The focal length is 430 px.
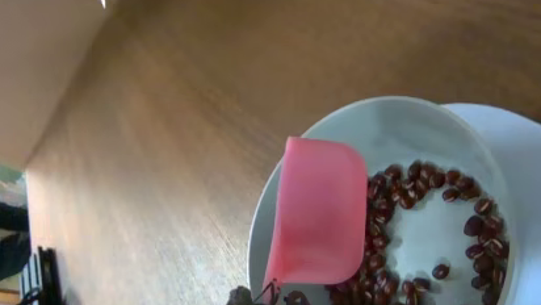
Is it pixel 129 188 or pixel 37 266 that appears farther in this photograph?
pixel 37 266

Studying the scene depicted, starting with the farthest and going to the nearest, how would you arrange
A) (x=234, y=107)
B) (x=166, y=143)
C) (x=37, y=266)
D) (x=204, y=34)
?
(x=37, y=266)
(x=204, y=34)
(x=166, y=143)
(x=234, y=107)

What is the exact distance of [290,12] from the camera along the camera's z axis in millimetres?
408

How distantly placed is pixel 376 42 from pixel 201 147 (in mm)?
205

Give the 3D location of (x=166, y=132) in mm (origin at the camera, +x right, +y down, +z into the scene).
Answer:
(-122, -24, 501)

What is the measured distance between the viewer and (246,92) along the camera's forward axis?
1.356 ft

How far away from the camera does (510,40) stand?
0.242 metres

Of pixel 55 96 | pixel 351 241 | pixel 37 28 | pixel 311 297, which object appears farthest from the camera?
pixel 55 96

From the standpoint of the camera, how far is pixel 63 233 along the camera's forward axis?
618mm

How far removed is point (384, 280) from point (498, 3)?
18.3 cm

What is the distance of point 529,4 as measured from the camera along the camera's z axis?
24.1 cm

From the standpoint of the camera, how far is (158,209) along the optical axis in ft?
1.489

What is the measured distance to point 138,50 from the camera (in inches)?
26.09

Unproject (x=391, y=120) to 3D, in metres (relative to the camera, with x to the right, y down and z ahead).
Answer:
(0.054, -0.014, 0.191)

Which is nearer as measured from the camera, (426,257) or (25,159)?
(426,257)

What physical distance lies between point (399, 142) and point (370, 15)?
162 mm

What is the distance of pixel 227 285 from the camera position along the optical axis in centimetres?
33.7

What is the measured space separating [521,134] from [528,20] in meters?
0.097

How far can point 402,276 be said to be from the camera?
0.192 m

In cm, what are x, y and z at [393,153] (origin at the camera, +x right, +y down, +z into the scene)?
(6.1, 0.0, 21.2)

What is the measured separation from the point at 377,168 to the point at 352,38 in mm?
151

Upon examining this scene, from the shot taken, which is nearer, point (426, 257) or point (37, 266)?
point (426, 257)

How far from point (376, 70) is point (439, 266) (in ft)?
0.544
